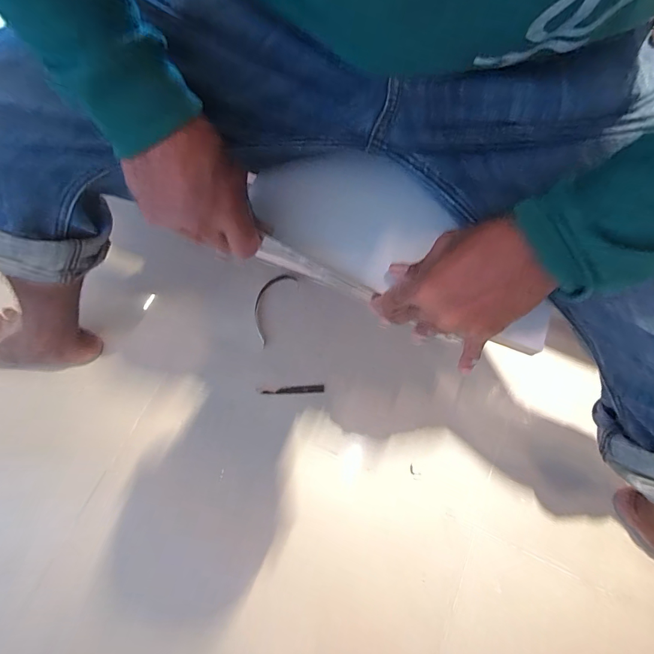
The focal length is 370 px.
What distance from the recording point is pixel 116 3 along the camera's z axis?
23.8 centimetres

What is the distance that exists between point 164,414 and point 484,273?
1.964 feet

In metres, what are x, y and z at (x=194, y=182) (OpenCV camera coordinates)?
(-0.101, -0.111, 0.286)

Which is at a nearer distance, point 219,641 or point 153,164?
point 153,164

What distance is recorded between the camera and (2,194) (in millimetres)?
362

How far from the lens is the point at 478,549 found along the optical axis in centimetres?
59.6

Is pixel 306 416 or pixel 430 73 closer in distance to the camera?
pixel 430 73

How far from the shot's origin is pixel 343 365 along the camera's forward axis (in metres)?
0.692

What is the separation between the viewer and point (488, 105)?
0.904 feet

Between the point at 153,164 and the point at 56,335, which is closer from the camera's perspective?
the point at 153,164

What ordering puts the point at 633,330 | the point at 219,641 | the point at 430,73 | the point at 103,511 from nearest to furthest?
the point at 430,73, the point at 633,330, the point at 219,641, the point at 103,511

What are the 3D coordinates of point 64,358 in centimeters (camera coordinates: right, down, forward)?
(-45.3, 5.4, 64.6)

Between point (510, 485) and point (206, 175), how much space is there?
2.132ft

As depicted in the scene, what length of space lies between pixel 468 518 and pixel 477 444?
12.1cm

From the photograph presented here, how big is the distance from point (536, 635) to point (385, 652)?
224 millimetres

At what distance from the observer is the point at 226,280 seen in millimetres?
738

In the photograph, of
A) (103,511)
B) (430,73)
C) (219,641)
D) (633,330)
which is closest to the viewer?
(430,73)

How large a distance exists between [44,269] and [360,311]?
48.0cm

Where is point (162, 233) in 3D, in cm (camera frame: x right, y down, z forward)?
(-33.6, -19.1, 76.2)

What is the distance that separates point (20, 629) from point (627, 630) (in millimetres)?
877

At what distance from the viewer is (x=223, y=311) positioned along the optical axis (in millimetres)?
723

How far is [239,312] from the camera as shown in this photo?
72.3 centimetres

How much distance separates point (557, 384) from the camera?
63.6cm
